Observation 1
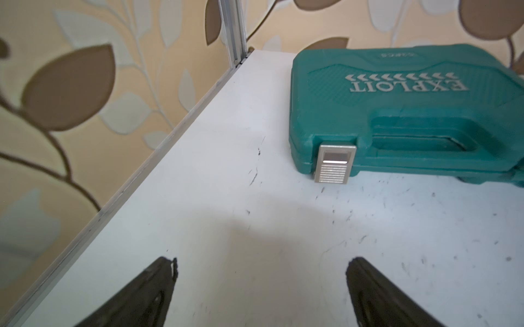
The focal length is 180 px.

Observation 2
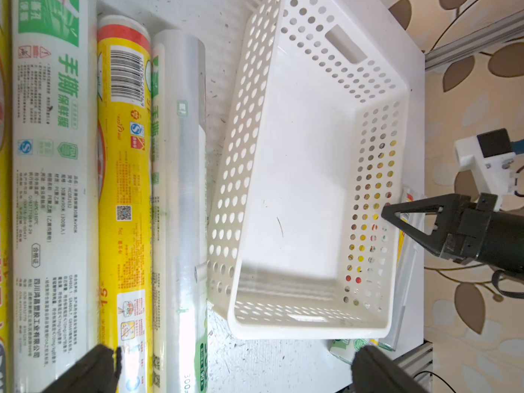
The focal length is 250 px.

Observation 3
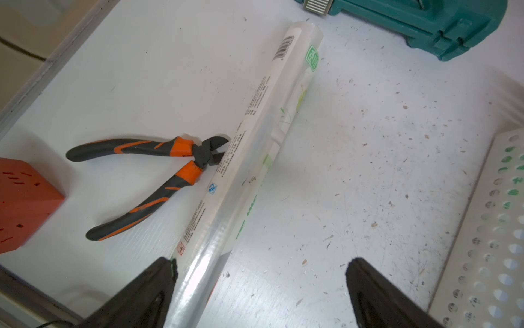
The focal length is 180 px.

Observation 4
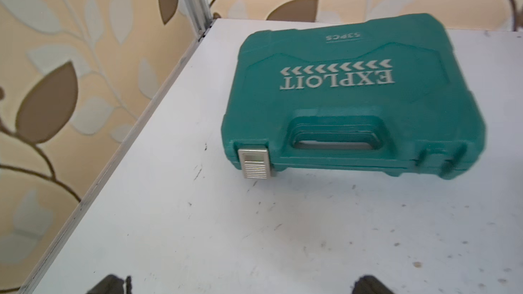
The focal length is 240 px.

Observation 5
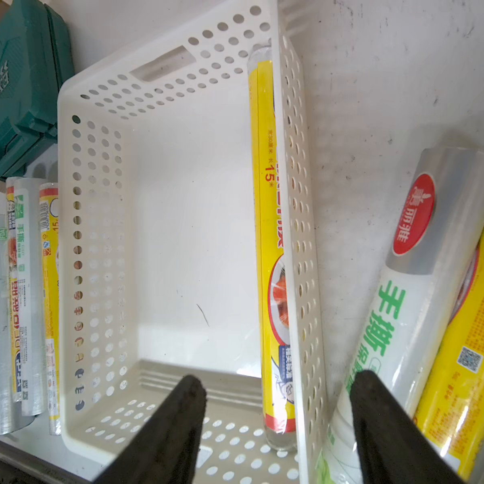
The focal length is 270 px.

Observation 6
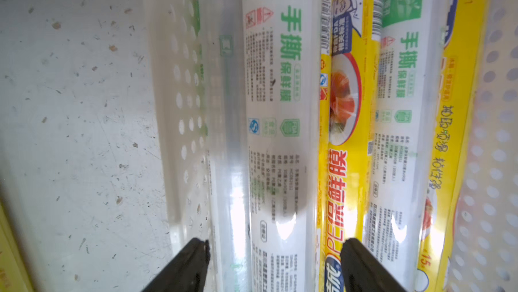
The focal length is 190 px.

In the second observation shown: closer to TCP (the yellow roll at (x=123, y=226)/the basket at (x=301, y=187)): the yellow roll
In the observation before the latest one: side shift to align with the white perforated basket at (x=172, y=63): 9.6 centimetres to the left
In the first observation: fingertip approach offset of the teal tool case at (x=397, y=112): 11.9 centimetres
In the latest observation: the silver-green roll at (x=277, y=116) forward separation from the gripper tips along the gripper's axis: 3.8 centimetres
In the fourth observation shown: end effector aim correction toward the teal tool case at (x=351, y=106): 11.3 centimetres to the right, 1.8 centimetres up
